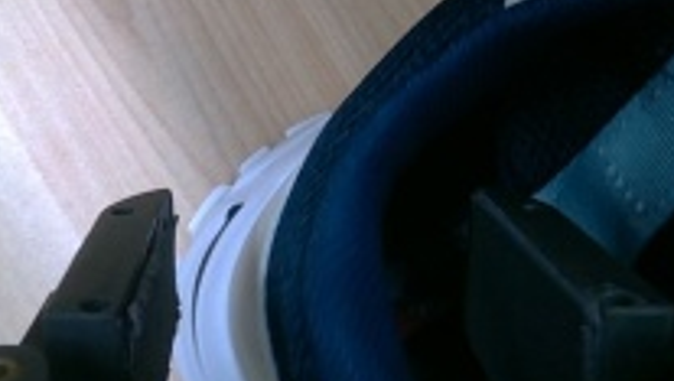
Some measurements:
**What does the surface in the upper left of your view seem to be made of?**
It seems to be made of light-coloured wood or a wood-look laminate.

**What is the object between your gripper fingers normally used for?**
Wearing on a foot

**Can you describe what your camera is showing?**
A close-up of a dark blue shoe with a white sole on a light wood-look surface, with two black gripper fingers at the lower left and right.

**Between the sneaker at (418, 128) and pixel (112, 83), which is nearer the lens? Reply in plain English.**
Between pixel (112, 83) and the sneaker at (418, 128), the one that comes first in depth is the sneaker at (418, 128).

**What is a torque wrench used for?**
Tightening bolts to a set torque

